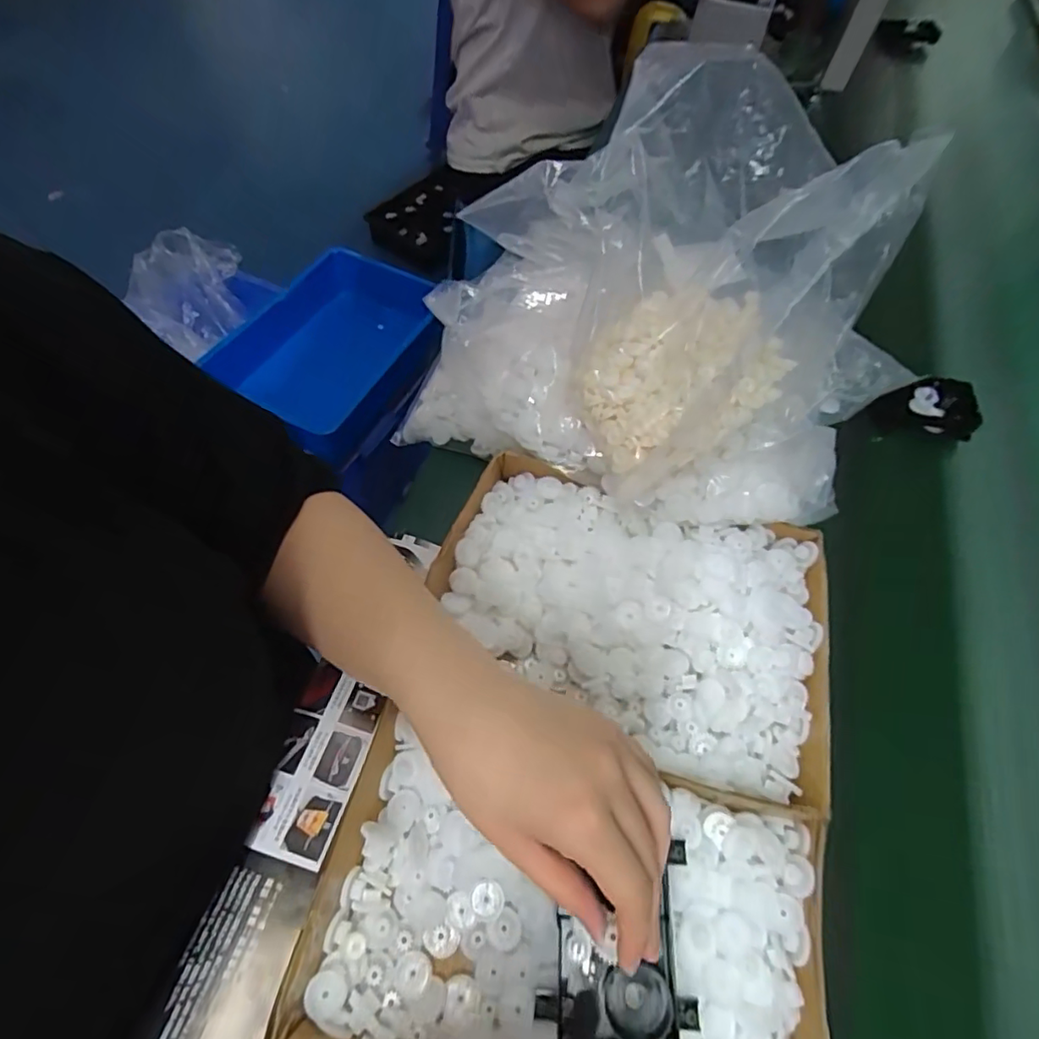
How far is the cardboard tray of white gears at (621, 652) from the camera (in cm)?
42.1
